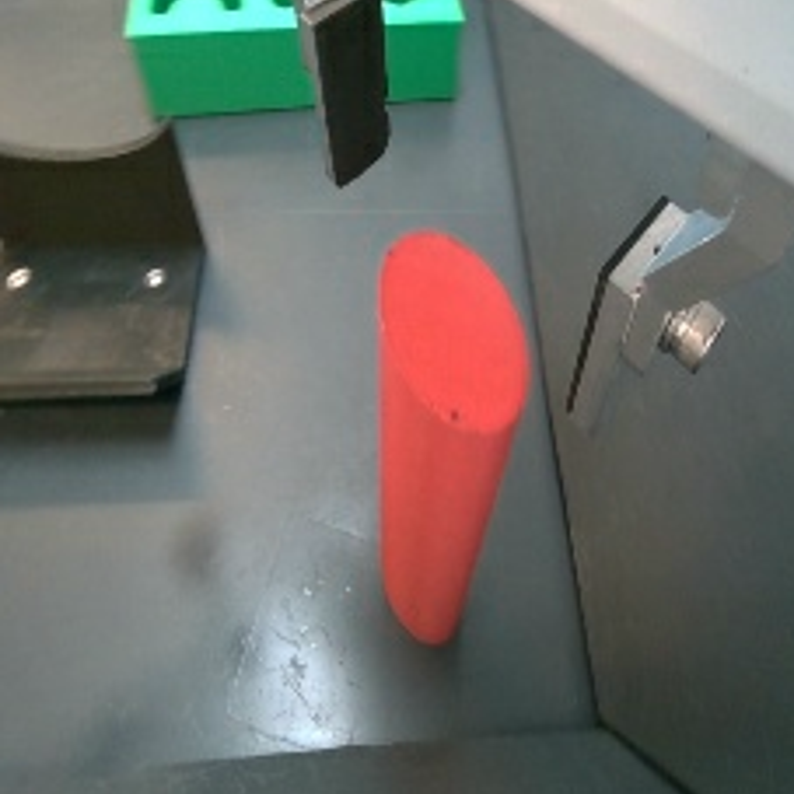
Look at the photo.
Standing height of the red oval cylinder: 15.2 centimeters
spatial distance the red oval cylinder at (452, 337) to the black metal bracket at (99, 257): 28.2 centimeters
